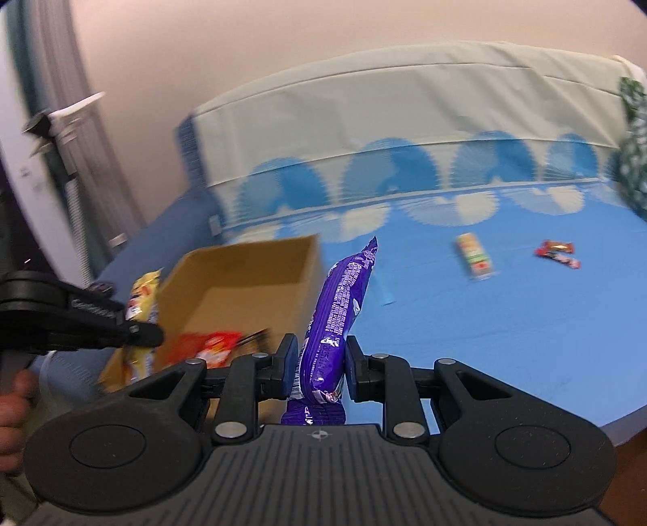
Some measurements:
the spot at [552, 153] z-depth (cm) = 62
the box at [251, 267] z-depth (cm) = 58
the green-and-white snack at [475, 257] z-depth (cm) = 52
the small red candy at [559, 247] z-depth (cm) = 48
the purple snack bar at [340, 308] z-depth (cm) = 14
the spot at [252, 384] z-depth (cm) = 8
